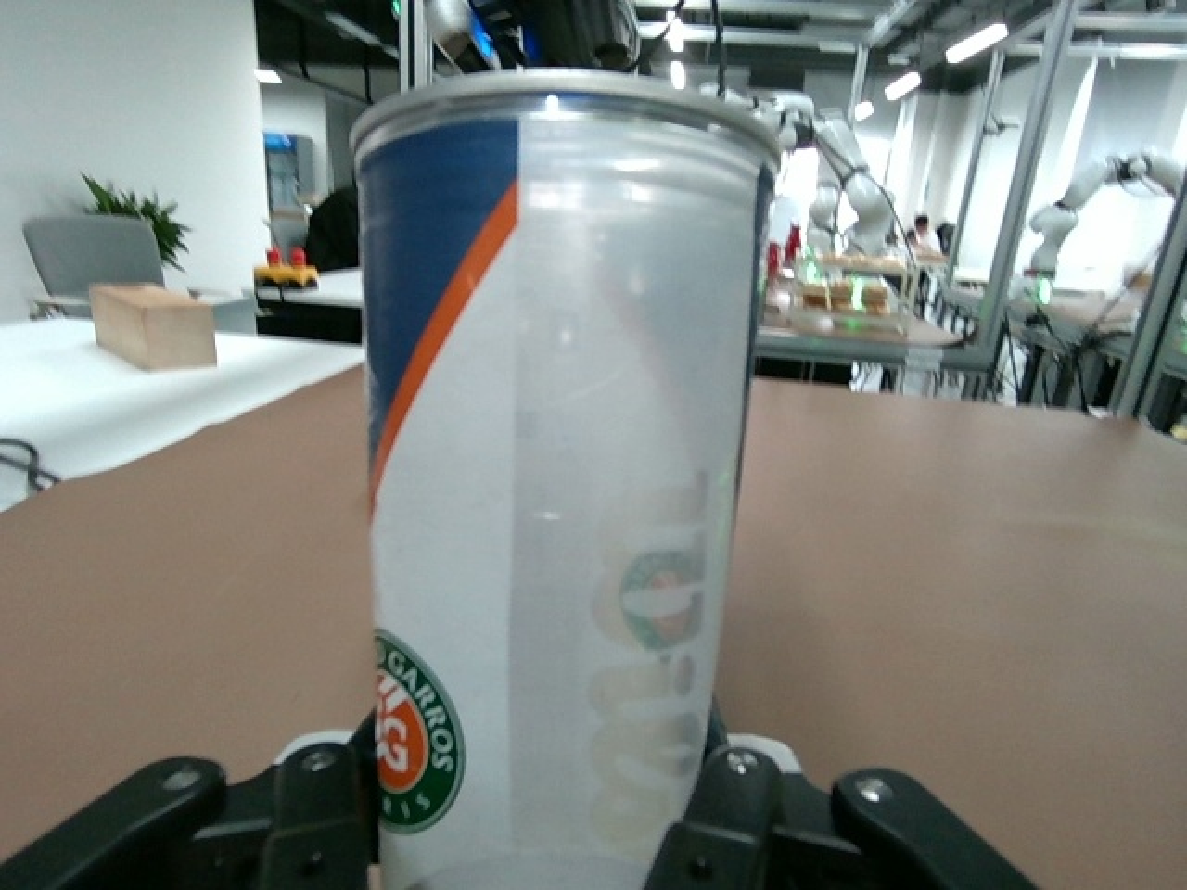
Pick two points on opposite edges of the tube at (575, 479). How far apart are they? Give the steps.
Physical size ≈ 5.6 cm
Endpoints: (370, 479), (739, 479)
Apparent size = 739 − 370 = 369 px
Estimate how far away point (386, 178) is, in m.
0.098
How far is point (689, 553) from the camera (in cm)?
10.4
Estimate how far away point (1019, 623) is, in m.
0.482
